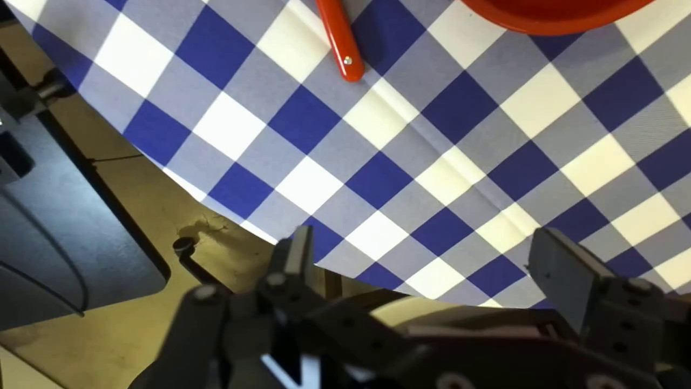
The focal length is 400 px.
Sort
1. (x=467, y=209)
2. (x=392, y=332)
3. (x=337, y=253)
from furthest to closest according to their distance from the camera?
(x=337, y=253)
(x=467, y=209)
(x=392, y=332)

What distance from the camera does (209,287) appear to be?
10.5cm

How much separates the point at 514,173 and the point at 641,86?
106 millimetres

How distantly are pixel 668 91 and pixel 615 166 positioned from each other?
0.215 feet

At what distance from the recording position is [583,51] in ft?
0.914

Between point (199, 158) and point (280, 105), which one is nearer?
point (280, 105)

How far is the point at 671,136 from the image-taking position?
1.020 feet

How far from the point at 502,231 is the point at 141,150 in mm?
324

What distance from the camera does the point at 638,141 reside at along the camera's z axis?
31.4 centimetres

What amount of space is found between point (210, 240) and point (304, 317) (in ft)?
4.755

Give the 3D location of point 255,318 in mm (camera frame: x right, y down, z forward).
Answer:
(-25, 34, 109)

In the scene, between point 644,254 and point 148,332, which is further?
point 148,332

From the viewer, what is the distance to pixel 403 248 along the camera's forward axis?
381mm

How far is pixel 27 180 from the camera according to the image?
0.338 meters

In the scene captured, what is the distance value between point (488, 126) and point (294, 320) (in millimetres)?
261

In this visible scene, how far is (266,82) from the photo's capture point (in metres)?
0.297

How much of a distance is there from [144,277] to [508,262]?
0.366 metres

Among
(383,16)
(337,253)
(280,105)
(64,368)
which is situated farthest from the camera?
(64,368)

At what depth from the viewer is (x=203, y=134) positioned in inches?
12.61

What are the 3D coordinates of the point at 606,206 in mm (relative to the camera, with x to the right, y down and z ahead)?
(230, 10, 348)

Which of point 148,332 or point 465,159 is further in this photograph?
point 148,332

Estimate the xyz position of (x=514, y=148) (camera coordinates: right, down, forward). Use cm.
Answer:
(13.7, -3.8, 32.1)

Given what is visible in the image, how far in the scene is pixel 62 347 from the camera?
71.38 inches
